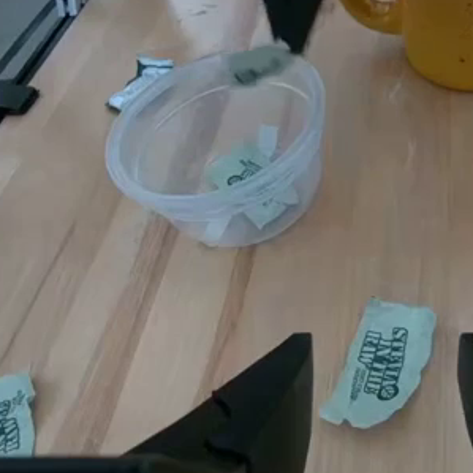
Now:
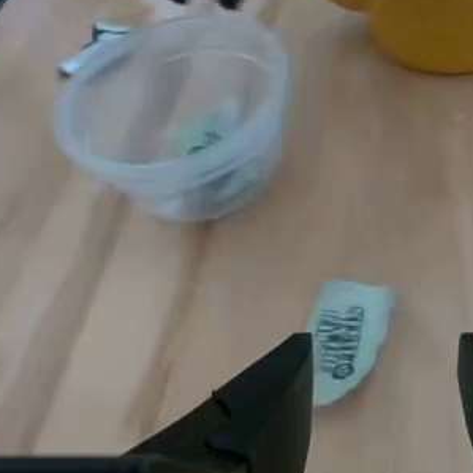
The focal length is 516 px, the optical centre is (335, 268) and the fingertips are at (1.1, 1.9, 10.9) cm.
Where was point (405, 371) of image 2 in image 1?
[449, 391]
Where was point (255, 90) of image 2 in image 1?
[293, 118]
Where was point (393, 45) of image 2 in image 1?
[425, 65]
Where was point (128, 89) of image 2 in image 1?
[172, 122]
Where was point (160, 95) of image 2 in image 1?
[201, 127]
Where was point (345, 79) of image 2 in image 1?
[381, 102]
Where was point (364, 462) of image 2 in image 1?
out of view
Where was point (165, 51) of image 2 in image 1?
[205, 84]
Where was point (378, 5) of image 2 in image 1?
[412, 28]
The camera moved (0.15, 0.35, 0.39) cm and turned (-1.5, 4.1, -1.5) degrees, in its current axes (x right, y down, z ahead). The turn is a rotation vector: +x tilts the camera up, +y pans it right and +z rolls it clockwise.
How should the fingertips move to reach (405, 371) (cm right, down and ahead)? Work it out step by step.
Same point in image 1: (449, 391)
Lens distortion: small
Corrected for the turn = (449, 391) rotated by (1.5, -4.1, 1.5) degrees = (407, 378)
Shift in y = 378 - 371 = 7 px, too small to triangulate
Depth ≈ 19.7 cm
Right of the camera = (x - centre x) · depth / focal length = (405 - 335) · 19.7 / 516 = 2.7 cm
Down from the camera = (y - centre y) · depth / focal length = (371 - 268) · 19.7 / 516 = 3.9 cm
From the fingertips = (right, down, depth) - fingertips = (2.7, 3.9, 19.7) - (1.1, 1.9, 10.9) = (1.6, 2.0, 8.8) cm
If I closed now, would that point be between the fingertips? no
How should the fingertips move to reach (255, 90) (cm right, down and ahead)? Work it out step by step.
Same point in image 1: (293, 118)
Lens distortion: small
Corrected for the turn = (293, 118) rotated by (1.5, -4.1, 1.5) degrees = (259, 100)
Shift in y = 100 - 90 = 10 px
Pixels from centre = 100 - 268 = -168 px
Depth = (focal length · move down - pixels from centre · move ahead) / shift = (516 · 0.35 - (-168) · 0.39) / 10 = (180.6 - (-65.52)) / 10 = 246.12 / 10 = 24.6 cm
Right of the camera = (x - centre x) · depth / focal length = (255 - 335) · 24.6 / 516 = -3.8 cm
Down from the camera = (y - centre y) · depth / focal length = (90 - 268) · 24.6 / 516 = -8.5 cm
From the fingertips = (right, down, depth) - fingertips = (-3.8, -8.5, 24.6) - (1.1, 1.9, 10.9) = (-4.9, -10.4, 13.7) cm
If I closed now, would that point be between the fingertips? no
